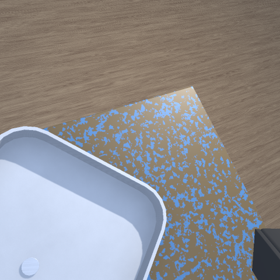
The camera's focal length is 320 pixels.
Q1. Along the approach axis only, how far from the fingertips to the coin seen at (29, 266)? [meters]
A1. About 0.254 m

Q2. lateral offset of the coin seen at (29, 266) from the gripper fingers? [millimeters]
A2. 129 mm left

